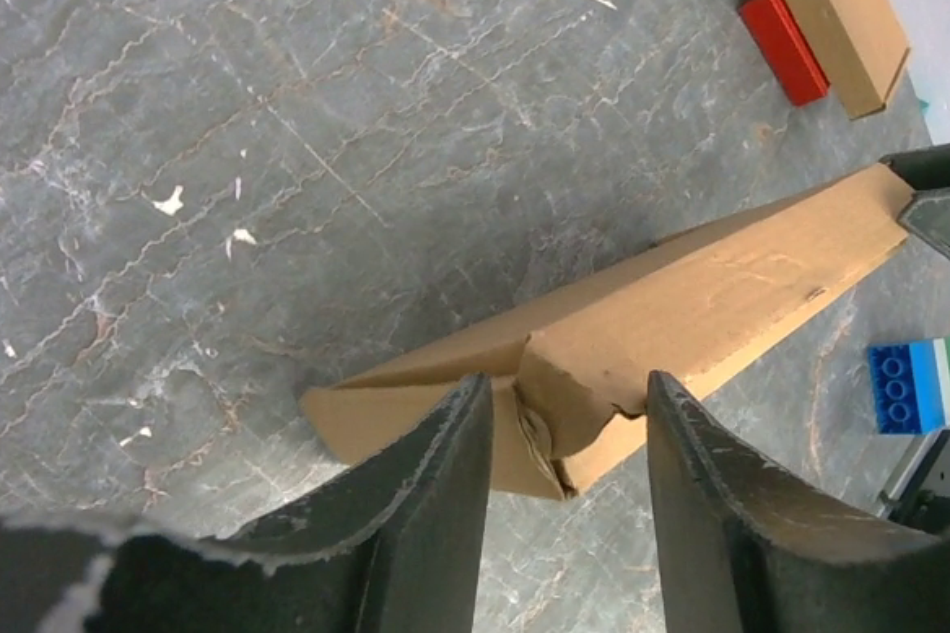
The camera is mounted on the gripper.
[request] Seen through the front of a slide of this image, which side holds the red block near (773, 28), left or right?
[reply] Right.
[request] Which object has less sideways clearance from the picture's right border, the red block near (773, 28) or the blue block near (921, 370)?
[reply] The blue block.
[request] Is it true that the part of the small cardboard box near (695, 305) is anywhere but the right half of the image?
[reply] No.
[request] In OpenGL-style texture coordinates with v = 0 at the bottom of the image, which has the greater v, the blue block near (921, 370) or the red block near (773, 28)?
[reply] The red block.
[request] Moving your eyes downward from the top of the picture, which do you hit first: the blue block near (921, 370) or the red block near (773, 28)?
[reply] The red block.
